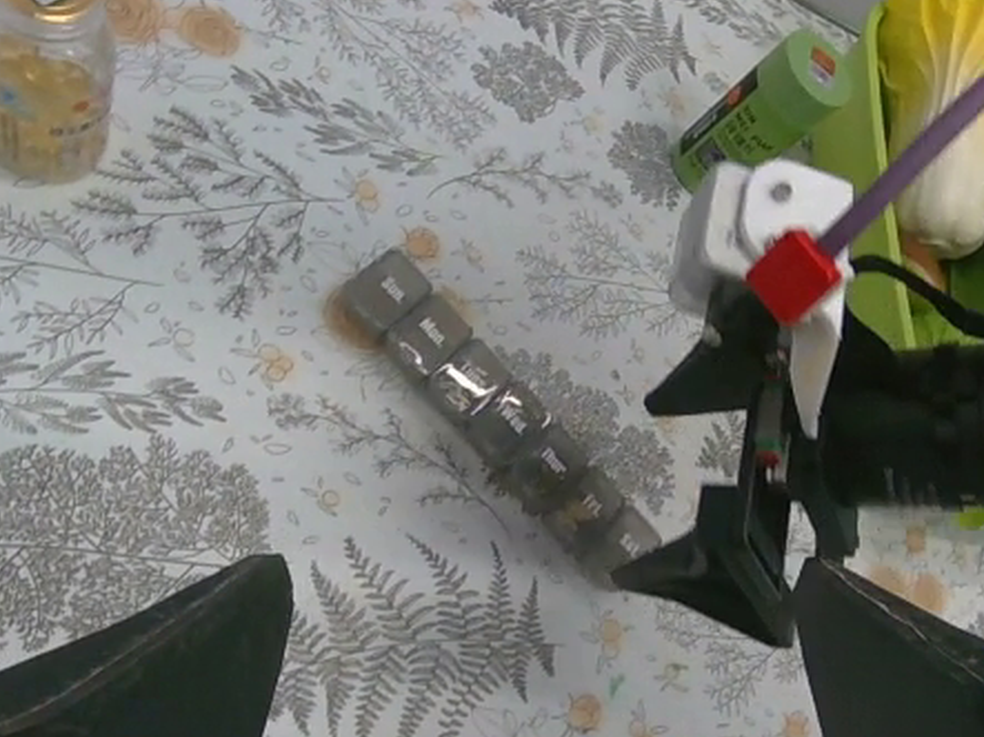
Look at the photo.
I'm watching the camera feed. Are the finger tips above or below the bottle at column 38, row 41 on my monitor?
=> The finger tips appear below the bottle at column 38, row 41 in the image.
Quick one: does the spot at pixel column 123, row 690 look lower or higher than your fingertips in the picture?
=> The spot at pixel column 123, row 690 is lower in the picture.
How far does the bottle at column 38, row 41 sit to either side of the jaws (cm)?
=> I'd say 17.9 centimetres to the left.
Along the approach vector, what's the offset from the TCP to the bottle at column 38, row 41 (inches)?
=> Still 8.9 inches.
